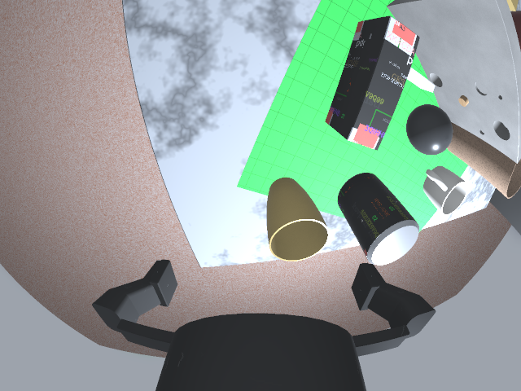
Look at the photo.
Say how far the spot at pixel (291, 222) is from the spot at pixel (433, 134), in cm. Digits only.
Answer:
19.6
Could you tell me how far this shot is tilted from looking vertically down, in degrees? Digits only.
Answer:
36
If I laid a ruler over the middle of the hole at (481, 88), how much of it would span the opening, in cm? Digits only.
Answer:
1.7
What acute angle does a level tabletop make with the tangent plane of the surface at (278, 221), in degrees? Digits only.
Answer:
89
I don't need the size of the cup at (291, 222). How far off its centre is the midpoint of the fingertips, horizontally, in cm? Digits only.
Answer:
6.8
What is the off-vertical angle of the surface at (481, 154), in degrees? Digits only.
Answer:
0
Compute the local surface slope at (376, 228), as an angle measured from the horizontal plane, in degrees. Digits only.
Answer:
90
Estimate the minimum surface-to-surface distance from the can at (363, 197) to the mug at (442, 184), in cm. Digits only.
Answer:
7.6
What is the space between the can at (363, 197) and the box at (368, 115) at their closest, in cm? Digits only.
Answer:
6.4
